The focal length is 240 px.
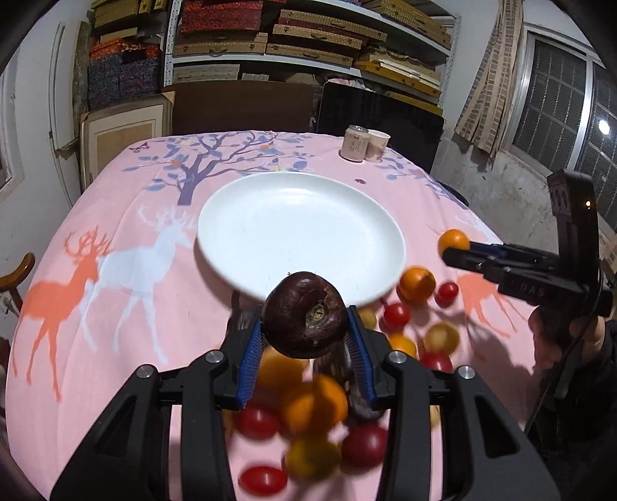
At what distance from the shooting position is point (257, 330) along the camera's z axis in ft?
0.32

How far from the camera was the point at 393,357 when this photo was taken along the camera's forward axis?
7.1 cm

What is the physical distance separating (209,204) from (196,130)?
118.5 centimetres

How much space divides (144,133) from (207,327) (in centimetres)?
135.2

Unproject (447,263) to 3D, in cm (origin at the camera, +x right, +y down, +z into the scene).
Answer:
(13.1, 0.8, 19.0)

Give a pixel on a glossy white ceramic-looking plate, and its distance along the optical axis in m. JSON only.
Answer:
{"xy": [301, 231], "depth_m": 0.314}

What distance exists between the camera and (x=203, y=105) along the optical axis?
106.1 centimetres

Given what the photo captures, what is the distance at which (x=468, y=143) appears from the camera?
1299 millimetres

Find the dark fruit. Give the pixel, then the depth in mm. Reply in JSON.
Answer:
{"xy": [304, 314], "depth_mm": 102}

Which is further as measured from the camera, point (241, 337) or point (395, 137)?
point (395, 137)

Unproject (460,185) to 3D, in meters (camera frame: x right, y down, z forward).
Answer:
(1.177, -0.522, 1.461)

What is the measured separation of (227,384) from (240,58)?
1.49 m

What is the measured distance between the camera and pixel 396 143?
4.762ft

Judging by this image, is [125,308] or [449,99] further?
[449,99]

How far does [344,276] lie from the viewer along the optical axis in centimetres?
26.7

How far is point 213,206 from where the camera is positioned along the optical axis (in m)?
0.28

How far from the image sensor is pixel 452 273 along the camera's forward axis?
304mm

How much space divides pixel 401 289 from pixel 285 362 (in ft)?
0.55

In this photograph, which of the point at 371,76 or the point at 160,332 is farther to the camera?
the point at 371,76
